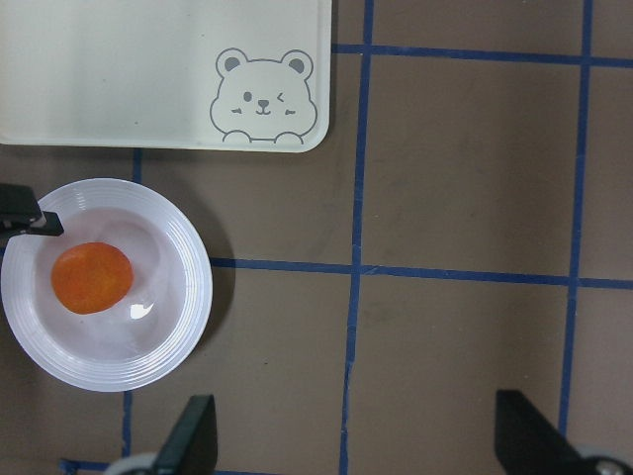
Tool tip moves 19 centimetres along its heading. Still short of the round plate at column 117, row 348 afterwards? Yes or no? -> Yes.
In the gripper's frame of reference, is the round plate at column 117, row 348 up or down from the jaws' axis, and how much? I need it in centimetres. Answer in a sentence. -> It's 9.5 centimetres down.
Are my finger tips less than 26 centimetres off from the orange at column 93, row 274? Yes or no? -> No.
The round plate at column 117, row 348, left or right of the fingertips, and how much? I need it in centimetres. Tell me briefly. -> Looks like 23.4 centimetres left.
